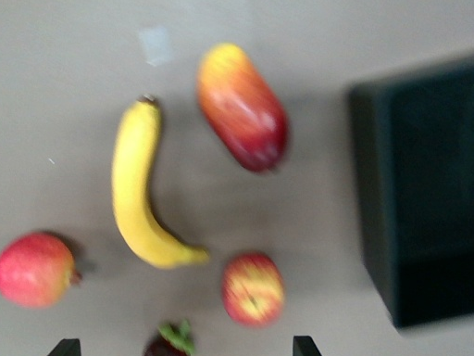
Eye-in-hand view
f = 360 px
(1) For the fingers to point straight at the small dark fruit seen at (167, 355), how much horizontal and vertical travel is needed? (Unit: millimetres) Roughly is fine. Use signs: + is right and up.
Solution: -43, -135
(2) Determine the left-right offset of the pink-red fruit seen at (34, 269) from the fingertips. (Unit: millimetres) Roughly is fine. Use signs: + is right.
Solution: -169
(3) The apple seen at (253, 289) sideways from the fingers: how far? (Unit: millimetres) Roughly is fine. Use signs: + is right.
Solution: 53
